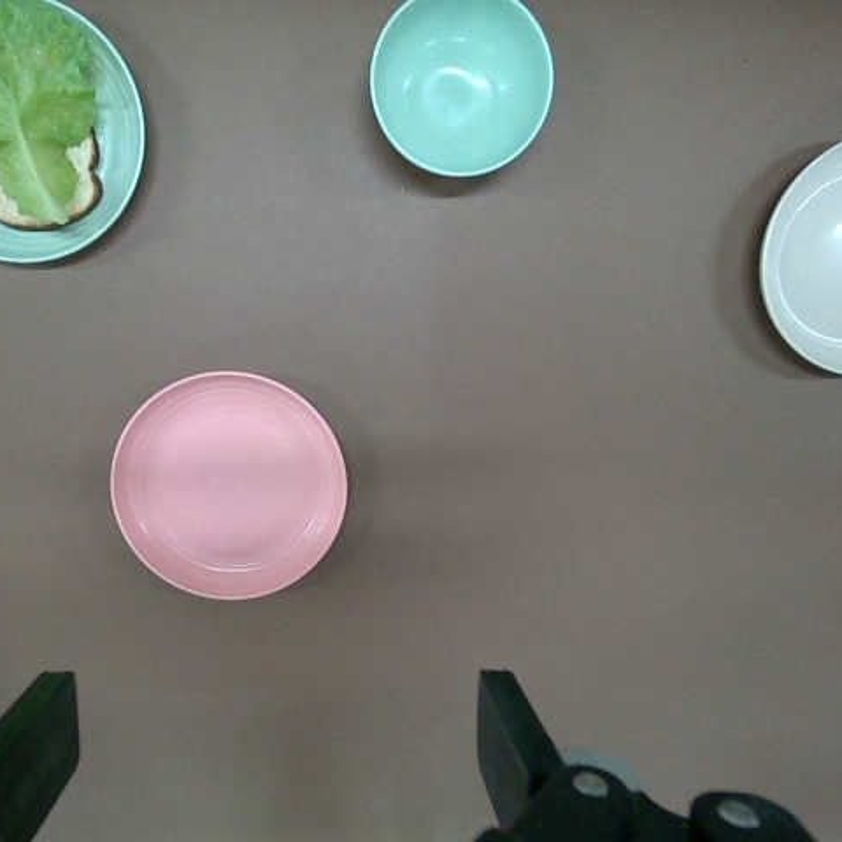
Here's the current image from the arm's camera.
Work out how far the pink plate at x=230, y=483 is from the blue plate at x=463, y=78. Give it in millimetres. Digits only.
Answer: 381
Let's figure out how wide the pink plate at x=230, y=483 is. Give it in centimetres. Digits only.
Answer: 19.7
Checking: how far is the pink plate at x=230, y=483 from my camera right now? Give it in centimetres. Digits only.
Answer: 59.2
